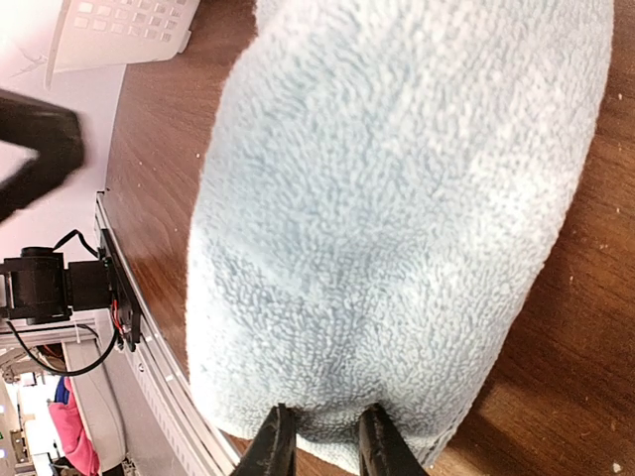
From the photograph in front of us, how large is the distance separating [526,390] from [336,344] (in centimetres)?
5.9

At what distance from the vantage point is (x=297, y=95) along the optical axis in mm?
61

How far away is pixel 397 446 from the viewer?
0.214ft

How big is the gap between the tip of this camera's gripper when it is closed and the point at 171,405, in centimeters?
25.6

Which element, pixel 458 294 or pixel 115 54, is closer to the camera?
pixel 458 294

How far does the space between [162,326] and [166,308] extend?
2.6 cm

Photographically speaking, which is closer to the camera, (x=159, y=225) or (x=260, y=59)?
(x=260, y=59)

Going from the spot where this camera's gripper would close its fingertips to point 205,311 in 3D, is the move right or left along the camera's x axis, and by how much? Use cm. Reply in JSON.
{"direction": "left", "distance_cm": 3.1}

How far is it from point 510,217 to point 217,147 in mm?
62

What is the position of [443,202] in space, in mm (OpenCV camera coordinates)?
(23, -6, 61)

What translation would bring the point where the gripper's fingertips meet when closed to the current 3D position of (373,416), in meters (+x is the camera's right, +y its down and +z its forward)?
(0.012, -0.007, -0.012)

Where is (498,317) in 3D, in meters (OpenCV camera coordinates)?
(0.038, 0.017, 0.064)

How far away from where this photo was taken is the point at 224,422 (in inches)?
3.54

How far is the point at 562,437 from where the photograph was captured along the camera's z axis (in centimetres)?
6.8

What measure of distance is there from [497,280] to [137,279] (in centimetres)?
35.0

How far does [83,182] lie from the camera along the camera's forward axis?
0.481 metres

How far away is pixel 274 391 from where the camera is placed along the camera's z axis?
0.081 metres

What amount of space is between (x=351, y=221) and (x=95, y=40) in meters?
0.225

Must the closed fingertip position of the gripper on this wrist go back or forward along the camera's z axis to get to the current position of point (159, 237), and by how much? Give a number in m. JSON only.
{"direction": "forward", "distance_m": 0.171}

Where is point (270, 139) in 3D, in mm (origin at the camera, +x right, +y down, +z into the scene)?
(-11, -20, 66)

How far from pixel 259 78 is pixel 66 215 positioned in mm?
614

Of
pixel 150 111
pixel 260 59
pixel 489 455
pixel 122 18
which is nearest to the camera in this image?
pixel 260 59

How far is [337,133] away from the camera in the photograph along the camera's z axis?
62mm

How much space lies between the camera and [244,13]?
0.559 ft

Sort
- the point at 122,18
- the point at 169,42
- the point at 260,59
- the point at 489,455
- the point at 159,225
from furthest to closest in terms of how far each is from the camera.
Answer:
the point at 159,225 > the point at 169,42 > the point at 122,18 > the point at 489,455 > the point at 260,59

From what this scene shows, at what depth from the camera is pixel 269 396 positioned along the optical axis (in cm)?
8.2

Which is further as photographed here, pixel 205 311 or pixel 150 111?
pixel 150 111
